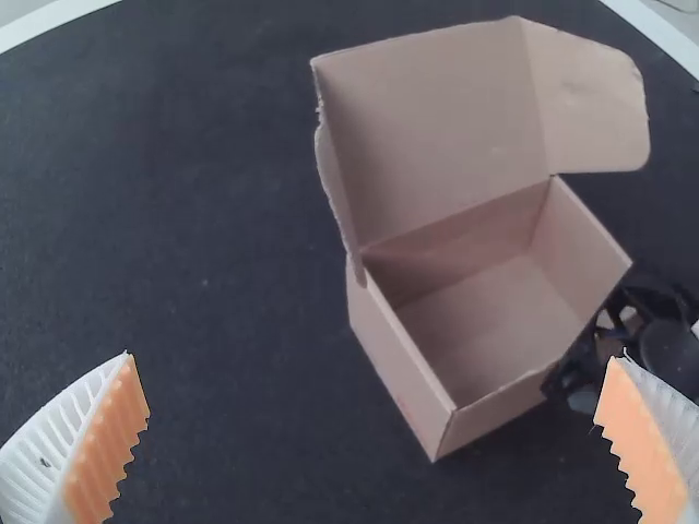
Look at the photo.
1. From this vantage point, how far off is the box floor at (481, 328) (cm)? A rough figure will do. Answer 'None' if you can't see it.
Roughly 46 cm.
